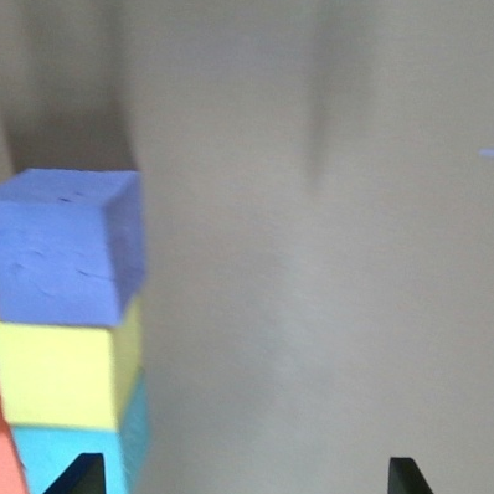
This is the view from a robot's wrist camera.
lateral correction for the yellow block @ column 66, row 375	9.7 centimeters left
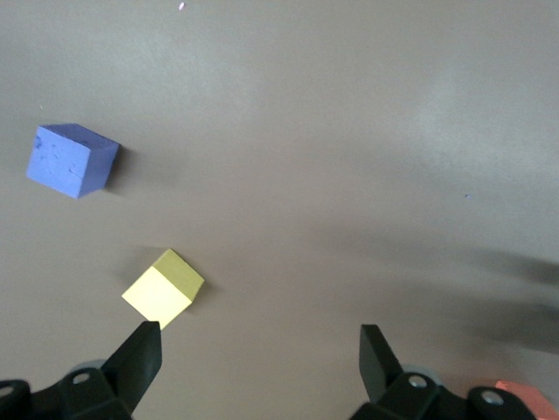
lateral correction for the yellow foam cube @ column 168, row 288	12.6 centimeters left
